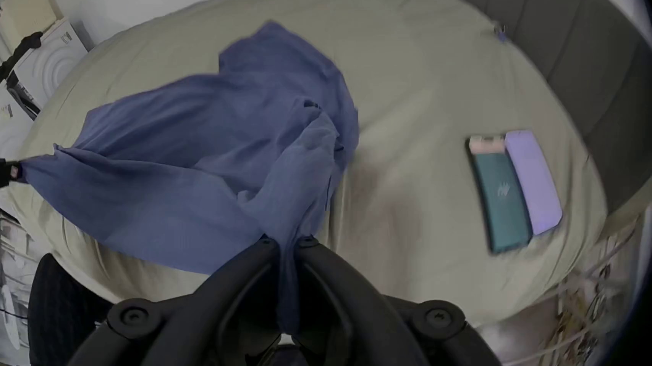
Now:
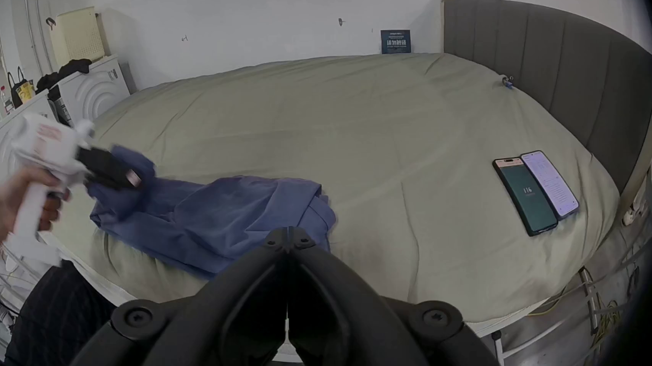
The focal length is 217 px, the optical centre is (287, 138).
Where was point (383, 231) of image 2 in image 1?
hidden
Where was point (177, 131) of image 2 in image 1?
[117, 97]
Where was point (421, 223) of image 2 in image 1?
[351, 225]
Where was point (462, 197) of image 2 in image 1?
[414, 192]
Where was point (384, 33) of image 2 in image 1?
out of view
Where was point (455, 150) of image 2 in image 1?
[418, 120]
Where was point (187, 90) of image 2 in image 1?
[136, 40]
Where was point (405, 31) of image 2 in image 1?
out of view
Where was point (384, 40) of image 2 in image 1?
out of view
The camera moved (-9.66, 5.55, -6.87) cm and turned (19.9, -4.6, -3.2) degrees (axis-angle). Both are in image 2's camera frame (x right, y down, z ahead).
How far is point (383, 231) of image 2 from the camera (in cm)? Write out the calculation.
Same point in image 1: hidden, so can't triangulate
Depth by eye: about 24.1 cm
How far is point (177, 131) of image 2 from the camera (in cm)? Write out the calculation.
Same point in image 1: (117, 97)
Lens distortion: too large to triangulate
Depth by eye: about 58.0 cm
